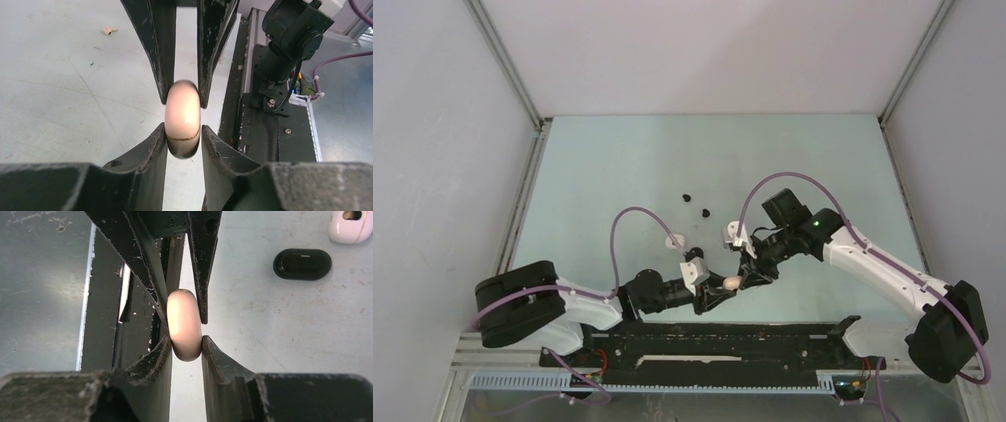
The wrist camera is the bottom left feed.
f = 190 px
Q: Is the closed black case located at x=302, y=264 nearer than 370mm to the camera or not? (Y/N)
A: Y
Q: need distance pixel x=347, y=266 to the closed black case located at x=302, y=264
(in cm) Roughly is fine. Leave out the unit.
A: 6
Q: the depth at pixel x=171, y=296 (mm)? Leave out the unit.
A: 131
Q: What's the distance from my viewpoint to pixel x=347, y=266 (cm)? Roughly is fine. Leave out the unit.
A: 24
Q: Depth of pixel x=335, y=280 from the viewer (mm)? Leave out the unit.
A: 244
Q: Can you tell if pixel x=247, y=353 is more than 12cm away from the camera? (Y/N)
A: Y
